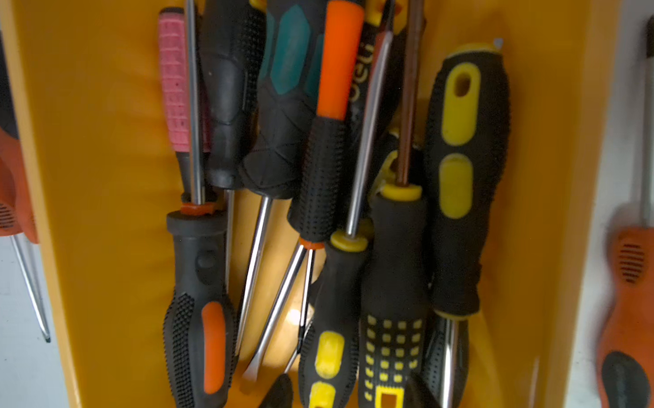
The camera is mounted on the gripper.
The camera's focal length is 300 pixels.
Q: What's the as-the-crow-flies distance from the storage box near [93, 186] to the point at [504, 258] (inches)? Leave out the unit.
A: 5.9
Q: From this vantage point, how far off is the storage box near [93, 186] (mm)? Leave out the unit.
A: 115
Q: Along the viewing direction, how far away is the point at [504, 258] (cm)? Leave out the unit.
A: 9.9
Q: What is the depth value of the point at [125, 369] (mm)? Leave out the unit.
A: 123
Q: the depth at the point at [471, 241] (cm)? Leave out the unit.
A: 9.7
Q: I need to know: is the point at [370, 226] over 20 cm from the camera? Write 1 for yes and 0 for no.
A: 0
